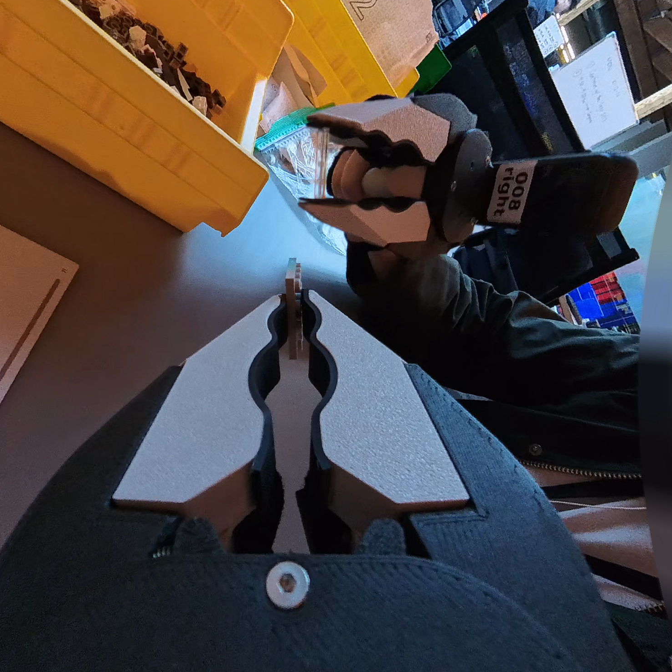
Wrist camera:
> I'd like to know which is nearer the camera: the point at (75,379) or the point at (505,348).
Options: the point at (75,379) | the point at (505,348)
the point at (75,379)
> I need to know if the point at (107,125) is closer than 0.1 meters to the camera.
Options: Yes | No
No
> how far apart the point at (107,125) and the point at (343,98)
Options: 0.397 meters | 1.481 meters | 0.616 meters | 0.955 meters
0.397 meters
> Verify: the point at (296,168) has smaller depth from the camera than the point at (579,167).
Options: No | Yes
No
> Which is nearer in depth, the point at (343,98) or the point at (210,211)?
Options: the point at (343,98) | the point at (210,211)
the point at (210,211)
